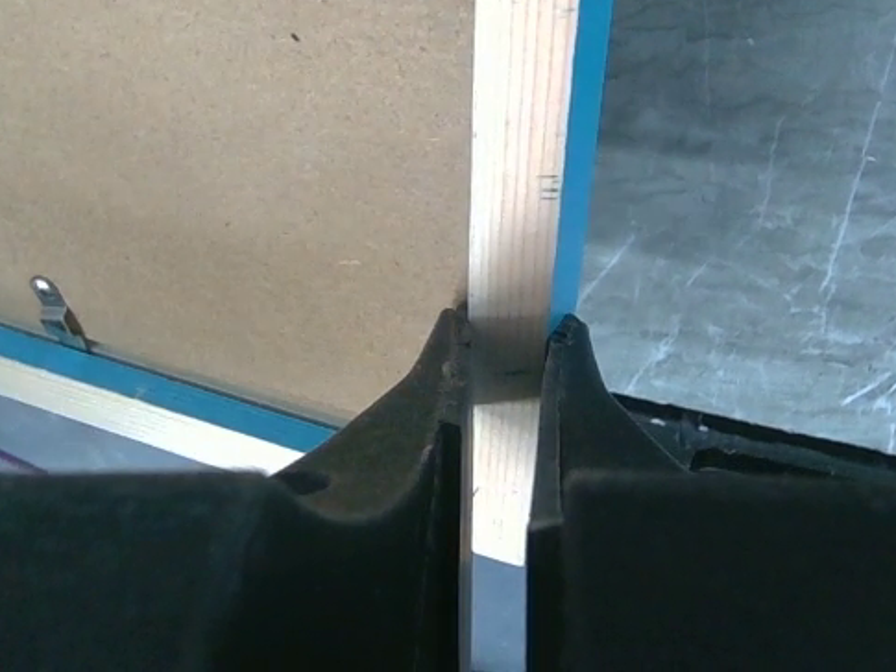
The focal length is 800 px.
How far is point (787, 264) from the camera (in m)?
0.24
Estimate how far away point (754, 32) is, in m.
0.19
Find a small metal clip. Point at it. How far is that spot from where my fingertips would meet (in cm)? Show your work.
Where the fingertips would meet: at (519, 328), depth ≈ 14.9 cm
Small metal clip: at (60, 322), depth ≈ 19.5 cm
Ahead = object depth − fingertip depth = 19.5 − 14.9 = 4.6 cm
Right of the fingertips ≈ -11.4 cm
Down from the fingertips ≈ 0.5 cm
Distance = √(ahead² + right² + down²) = √(4.6² + (-11.4)² + 0.5²) = 12.3 cm
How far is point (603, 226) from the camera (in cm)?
25.0
